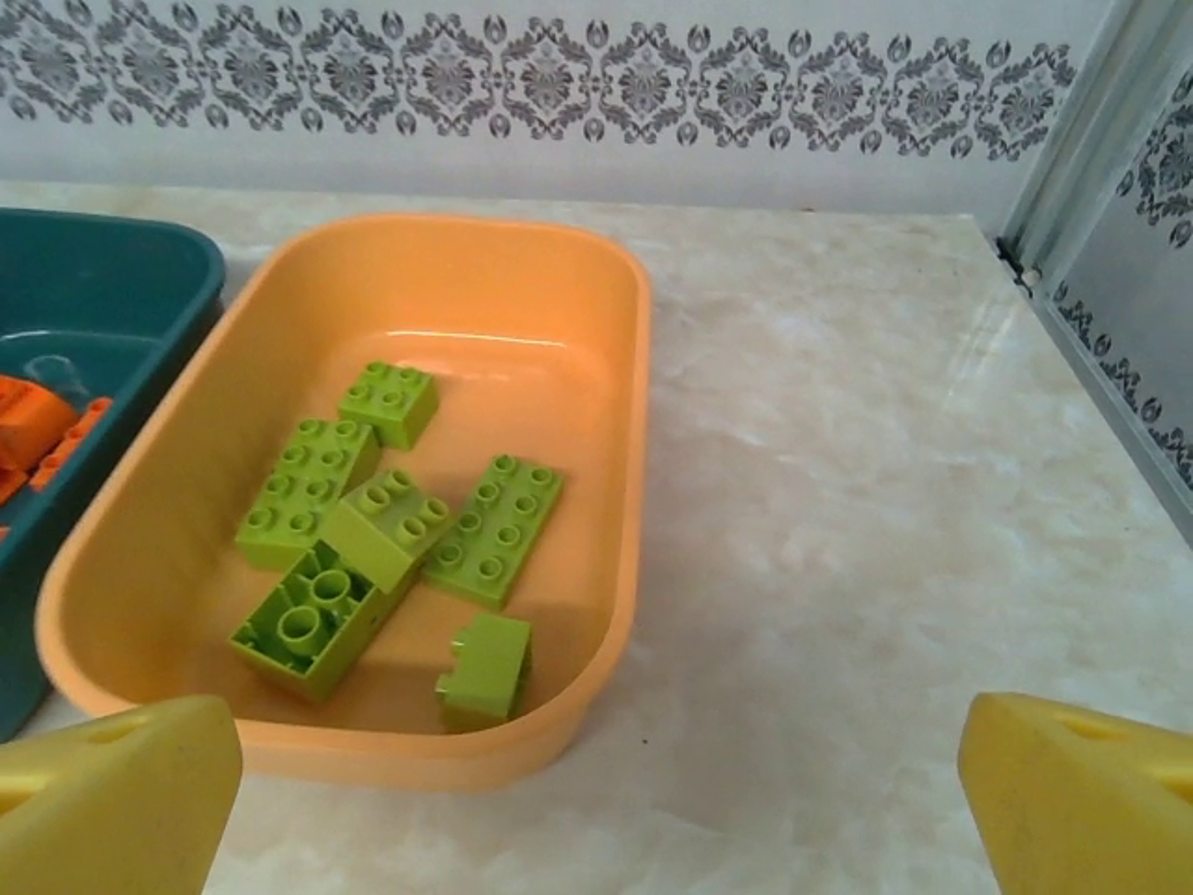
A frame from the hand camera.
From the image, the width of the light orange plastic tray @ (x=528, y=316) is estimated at 163 millimetres.
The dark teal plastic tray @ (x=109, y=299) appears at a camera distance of 344 millimetres.
